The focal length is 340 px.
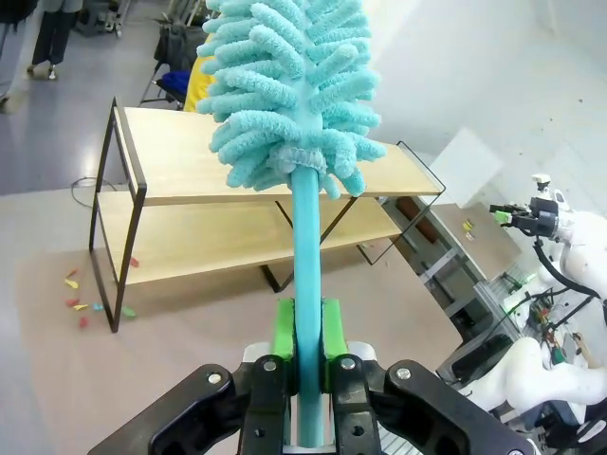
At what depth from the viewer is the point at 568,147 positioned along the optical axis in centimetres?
275.9

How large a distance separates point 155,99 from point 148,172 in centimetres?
265.4

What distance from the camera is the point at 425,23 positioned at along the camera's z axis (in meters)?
2.167

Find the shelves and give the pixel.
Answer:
(190, 169)

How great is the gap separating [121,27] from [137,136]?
4.678 meters

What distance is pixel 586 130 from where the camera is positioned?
2.559 metres

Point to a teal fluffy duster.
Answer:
(285, 85)

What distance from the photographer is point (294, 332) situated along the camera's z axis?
0.128 meters

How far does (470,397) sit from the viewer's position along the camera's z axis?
2.947 feet

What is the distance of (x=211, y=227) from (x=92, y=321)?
29.6 cm

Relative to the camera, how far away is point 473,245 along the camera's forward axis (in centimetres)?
208.1

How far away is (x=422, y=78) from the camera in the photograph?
2.700 metres

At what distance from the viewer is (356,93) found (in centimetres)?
12.2

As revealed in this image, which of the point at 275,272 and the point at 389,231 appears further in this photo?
the point at 389,231

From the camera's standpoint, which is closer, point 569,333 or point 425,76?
point 569,333

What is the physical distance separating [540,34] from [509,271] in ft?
8.916

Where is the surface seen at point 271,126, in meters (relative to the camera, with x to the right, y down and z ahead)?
(-0.014, -0.041, 0.116)

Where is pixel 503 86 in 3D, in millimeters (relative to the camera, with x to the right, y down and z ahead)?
(2157, -1749, 3146)

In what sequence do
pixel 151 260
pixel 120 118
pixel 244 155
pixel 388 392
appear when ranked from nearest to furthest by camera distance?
pixel 388 392 → pixel 244 155 → pixel 120 118 → pixel 151 260
